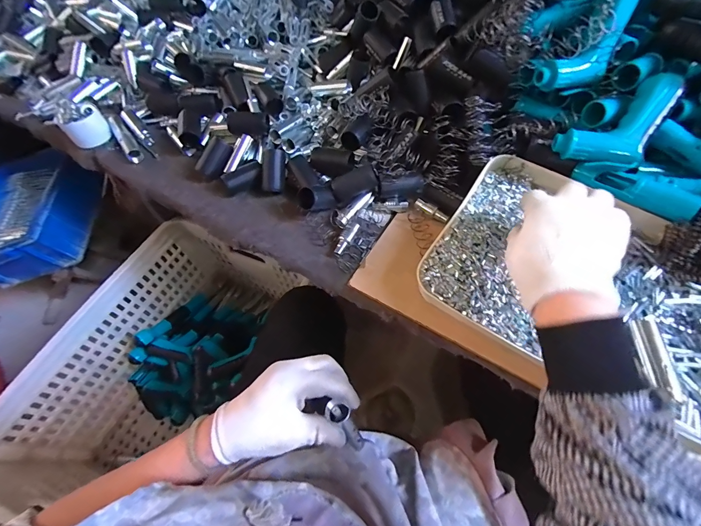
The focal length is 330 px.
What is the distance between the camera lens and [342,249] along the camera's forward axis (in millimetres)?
444

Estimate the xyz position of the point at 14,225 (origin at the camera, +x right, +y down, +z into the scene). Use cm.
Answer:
(-93.6, -10.6, 94.6)

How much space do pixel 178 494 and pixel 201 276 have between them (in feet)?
2.812

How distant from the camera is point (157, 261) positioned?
2.897ft

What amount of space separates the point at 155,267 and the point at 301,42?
657 millimetres

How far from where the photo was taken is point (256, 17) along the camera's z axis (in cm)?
68.9

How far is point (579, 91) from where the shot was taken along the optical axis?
403 millimetres

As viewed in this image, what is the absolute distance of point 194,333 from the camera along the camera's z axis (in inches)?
36.77

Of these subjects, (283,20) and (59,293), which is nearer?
(283,20)

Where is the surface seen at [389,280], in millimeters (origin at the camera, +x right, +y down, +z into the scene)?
(51, 22, 425)

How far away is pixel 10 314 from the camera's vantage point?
1.238m

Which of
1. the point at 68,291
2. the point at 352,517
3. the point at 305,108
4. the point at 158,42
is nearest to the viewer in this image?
the point at 352,517

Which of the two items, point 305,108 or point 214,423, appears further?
point 305,108

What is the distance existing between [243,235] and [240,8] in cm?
58.2

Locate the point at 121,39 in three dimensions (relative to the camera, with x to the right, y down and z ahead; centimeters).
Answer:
(-47.6, -46.7, 68.7)

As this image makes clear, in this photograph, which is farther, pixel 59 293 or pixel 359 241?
pixel 59 293

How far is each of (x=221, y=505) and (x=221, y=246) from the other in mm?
704

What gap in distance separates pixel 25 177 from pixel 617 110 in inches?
57.34

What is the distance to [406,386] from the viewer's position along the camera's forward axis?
0.926 m

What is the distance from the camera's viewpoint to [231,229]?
49.4 centimetres

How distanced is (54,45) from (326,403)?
0.930m

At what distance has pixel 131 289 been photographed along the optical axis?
0.854 meters

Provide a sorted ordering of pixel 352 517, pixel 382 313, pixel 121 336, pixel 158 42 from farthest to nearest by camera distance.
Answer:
pixel 121 336, pixel 158 42, pixel 382 313, pixel 352 517
